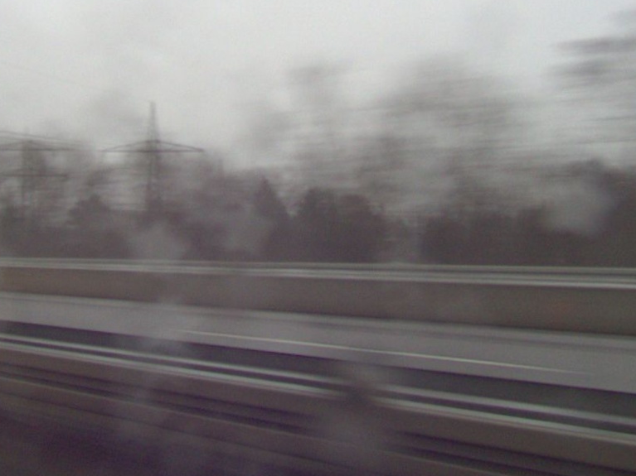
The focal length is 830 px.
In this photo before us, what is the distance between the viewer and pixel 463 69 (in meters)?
22.5

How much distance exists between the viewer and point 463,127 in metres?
22.4

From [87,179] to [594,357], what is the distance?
33.5m

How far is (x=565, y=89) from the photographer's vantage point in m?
21.8

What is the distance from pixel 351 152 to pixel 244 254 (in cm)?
1936

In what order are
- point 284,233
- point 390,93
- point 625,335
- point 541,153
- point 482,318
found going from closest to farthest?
point 625,335, point 482,318, point 284,233, point 541,153, point 390,93

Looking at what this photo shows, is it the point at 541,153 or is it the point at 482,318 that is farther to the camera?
the point at 541,153

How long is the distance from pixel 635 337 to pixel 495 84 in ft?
61.2

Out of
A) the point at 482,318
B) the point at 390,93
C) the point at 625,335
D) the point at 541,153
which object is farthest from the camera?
the point at 390,93

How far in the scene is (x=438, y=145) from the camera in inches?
908

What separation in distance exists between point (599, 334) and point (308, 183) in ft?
72.3

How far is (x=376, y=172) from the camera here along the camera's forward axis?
23.3m

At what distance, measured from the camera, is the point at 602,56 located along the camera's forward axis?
22524 mm

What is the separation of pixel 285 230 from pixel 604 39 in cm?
1983

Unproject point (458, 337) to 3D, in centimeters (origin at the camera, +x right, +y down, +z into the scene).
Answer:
(58, 41, 363)

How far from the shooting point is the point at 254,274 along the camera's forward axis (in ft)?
13.9

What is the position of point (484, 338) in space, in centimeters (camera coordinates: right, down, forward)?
(68, 41, 357)

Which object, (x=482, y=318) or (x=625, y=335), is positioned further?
(x=482, y=318)

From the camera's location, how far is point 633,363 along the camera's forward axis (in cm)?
320

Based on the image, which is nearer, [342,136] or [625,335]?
[625,335]

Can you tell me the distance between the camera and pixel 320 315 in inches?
157

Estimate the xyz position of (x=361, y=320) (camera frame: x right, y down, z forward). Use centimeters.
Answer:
(19, 36, 383)

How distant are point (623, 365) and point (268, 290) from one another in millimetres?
1695
